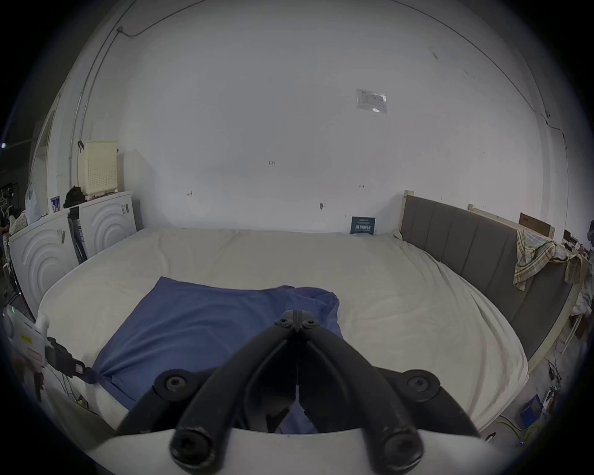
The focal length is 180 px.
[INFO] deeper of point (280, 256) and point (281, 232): Point (281, 232)
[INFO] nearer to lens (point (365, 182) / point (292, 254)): Point (292, 254)
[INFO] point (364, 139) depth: 1011 mm
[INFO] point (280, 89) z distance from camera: 909 mm
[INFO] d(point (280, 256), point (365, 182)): 783 mm
